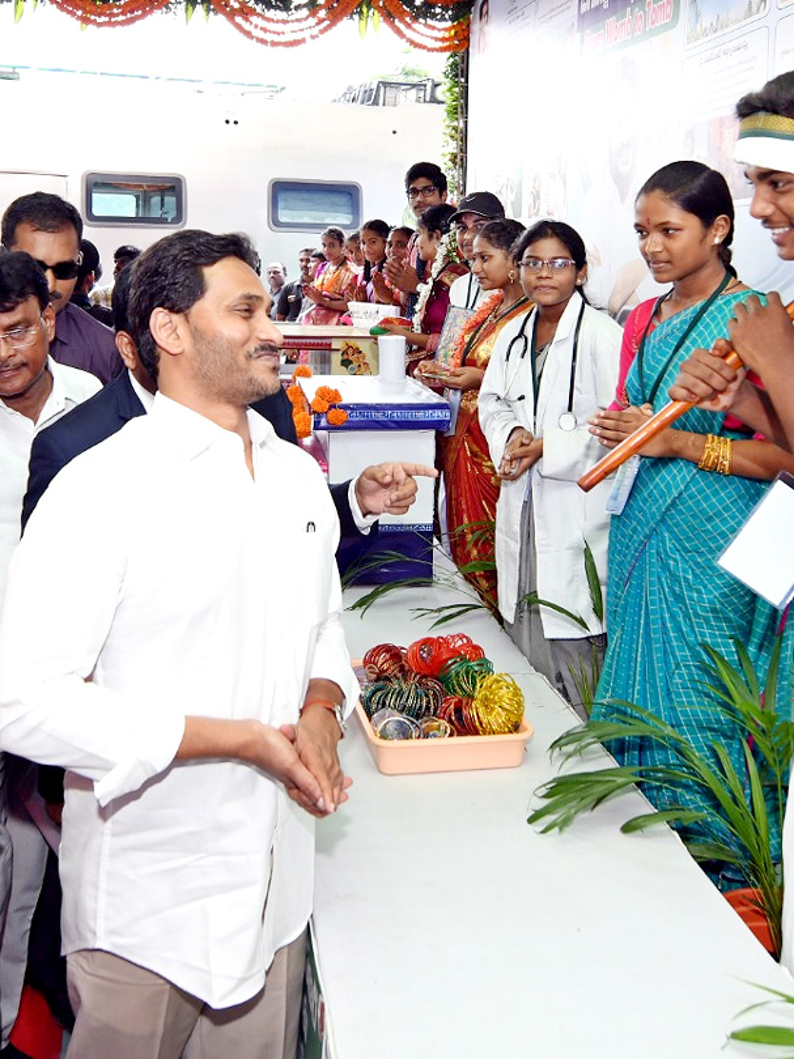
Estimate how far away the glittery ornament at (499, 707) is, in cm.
227.3
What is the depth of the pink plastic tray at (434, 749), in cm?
222.3
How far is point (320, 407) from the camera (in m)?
4.023
